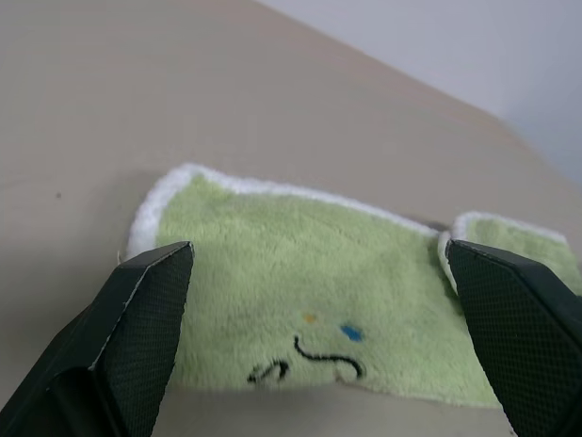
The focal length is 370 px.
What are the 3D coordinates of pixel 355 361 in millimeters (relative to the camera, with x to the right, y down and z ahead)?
(24, 54, 139)

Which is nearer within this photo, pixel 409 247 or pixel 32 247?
pixel 32 247

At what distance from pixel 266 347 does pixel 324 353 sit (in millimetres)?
25

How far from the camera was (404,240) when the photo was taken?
0.21 meters

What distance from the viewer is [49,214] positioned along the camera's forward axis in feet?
0.47

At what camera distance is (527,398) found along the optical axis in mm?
68

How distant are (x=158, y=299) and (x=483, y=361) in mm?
75

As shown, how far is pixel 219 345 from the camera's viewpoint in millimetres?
113

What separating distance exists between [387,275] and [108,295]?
0.14 metres

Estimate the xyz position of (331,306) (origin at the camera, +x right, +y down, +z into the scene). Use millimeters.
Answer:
(17, 36, 150)

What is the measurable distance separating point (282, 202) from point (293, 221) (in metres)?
0.01

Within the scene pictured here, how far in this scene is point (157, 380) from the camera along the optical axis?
0.08 m

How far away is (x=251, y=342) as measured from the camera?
11.8 cm

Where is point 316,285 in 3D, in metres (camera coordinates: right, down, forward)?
(0.011, 0.028, 0.152)

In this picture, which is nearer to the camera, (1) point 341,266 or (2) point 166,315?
(2) point 166,315

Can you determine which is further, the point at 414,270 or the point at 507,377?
the point at 414,270

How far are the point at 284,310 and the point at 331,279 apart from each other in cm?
3.3

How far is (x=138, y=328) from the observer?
0.225ft

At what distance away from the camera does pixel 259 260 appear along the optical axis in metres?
0.14

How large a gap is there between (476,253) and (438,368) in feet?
0.30

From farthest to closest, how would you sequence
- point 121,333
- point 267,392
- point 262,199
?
point 262,199 → point 267,392 → point 121,333

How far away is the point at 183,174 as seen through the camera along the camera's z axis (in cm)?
15.4

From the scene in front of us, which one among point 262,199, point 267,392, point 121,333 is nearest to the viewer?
point 121,333
